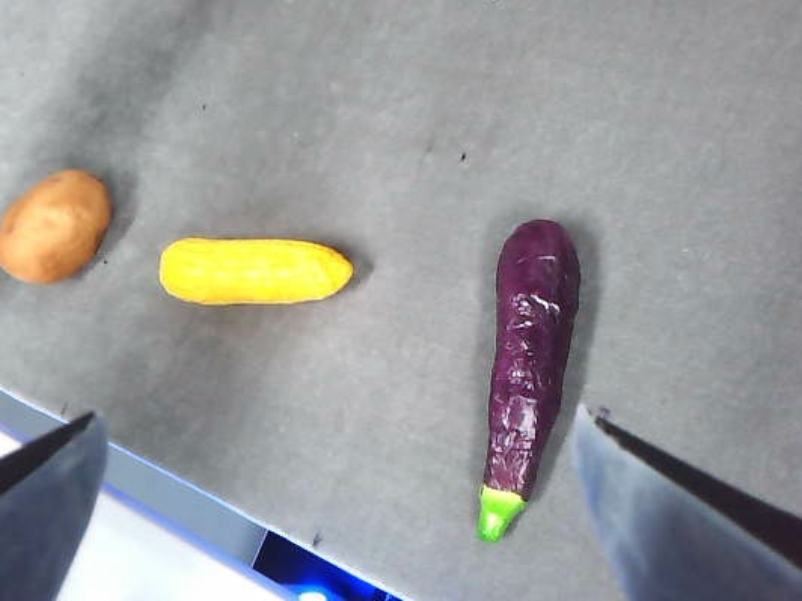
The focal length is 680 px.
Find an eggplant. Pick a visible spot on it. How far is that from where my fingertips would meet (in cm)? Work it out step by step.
Where the fingertips would meet: pixel (349, 428), depth ≈ 13.4 cm
Eggplant: pixel (532, 353), depth ≈ 34.0 cm
Forward = object depth − fingertip depth = 34.0 − 13.4 = 20.6 cm
Right of the fingertips ≈ 9.2 cm
Down from the fingertips ≈ 0.2 cm
Distance = √(forward² + right² + down²) = √(20.6² + 9.2² + 0.2²) = 22.6 cm
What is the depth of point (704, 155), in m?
0.37
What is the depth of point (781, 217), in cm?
34.8
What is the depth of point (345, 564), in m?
0.38
